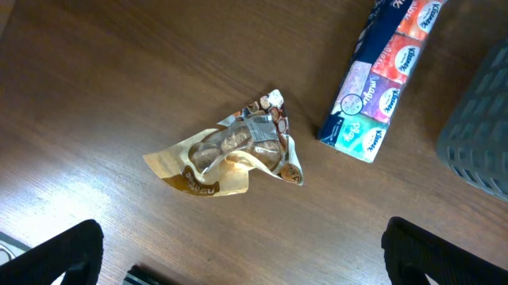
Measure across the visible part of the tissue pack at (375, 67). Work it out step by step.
Real span: about 7.3 cm
Edges: (352, 57), (406, 81)
Span in the image = sqrt((406 - 352)^2 + (81 - 57)^2) = 59 px
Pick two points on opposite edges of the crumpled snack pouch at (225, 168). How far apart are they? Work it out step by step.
Real span: about 16.4 cm
Edges: (183, 190), (291, 135)
Span in the image = sqrt((291 - 183)^2 + (190 - 135)^2) = 121 px
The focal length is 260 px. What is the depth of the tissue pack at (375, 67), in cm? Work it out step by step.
Distance = focal length * real span / span in the image = 260 * 7.3 / 59 = 32.2 cm
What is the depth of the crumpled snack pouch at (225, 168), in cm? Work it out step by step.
Distance = focal length * real span / span in the image = 260 * 16.4 / 121 = 35.2 cm
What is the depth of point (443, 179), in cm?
37.5
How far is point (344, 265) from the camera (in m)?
0.394
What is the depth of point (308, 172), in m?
0.389
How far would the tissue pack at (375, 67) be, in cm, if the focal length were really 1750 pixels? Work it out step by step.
Distance = focal length * real span / span in the image = 1750 * 7.3 / 59 = 216.5 cm
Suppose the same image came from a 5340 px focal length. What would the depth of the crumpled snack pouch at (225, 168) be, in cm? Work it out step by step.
Distance = focal length * real span / span in the image = 5340 * 16.4 / 121 = 723.8 cm
